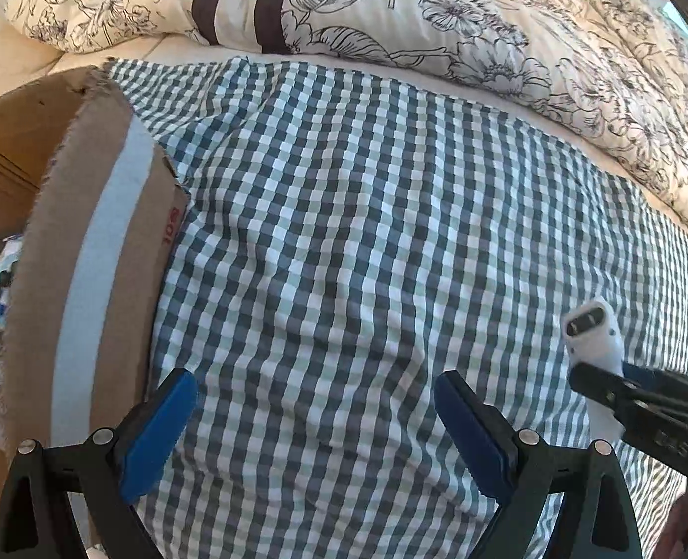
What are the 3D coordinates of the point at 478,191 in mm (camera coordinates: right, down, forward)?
(115, -75, 235)

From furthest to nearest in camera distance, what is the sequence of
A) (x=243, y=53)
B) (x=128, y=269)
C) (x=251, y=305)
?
(x=243, y=53)
(x=251, y=305)
(x=128, y=269)

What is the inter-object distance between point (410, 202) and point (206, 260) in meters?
0.158

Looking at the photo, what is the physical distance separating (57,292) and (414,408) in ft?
0.717

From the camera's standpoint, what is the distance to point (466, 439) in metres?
0.080

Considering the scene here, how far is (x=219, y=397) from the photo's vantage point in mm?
180

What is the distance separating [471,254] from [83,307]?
10.06 inches

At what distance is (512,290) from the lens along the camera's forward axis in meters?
0.213

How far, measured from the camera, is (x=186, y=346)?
0.608ft

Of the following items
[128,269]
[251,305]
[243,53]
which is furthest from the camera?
[243,53]

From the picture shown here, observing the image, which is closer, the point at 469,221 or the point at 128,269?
the point at 128,269

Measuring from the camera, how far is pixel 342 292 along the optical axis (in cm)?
20.3

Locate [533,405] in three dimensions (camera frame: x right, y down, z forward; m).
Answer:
(0.155, 0.100, 0.196)

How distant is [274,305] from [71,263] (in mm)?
129

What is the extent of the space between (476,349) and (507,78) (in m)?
0.274

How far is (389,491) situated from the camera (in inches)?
6.83

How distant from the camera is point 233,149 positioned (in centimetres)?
22.5

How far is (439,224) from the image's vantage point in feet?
0.736

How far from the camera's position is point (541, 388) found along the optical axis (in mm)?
199

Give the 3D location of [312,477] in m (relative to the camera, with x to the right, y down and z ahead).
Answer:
(-0.019, 0.132, 0.173)

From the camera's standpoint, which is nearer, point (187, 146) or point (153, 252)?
point (153, 252)

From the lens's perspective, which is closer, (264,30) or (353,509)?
(353,509)

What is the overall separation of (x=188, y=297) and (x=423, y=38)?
1.062 ft
